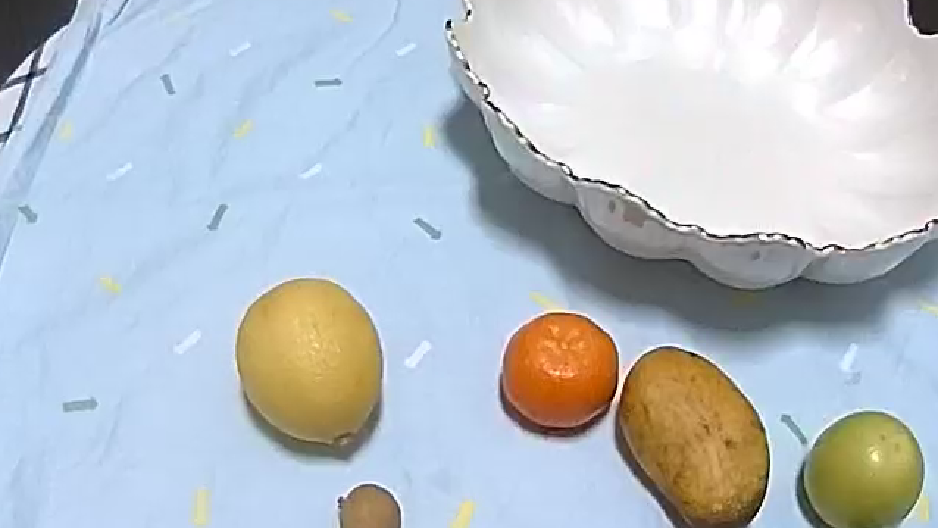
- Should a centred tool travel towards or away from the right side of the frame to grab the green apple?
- towards
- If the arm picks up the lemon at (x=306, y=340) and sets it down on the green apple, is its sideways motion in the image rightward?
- yes
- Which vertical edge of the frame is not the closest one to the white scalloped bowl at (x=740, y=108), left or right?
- left
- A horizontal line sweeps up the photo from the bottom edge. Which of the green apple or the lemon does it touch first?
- the green apple
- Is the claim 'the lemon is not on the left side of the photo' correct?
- no
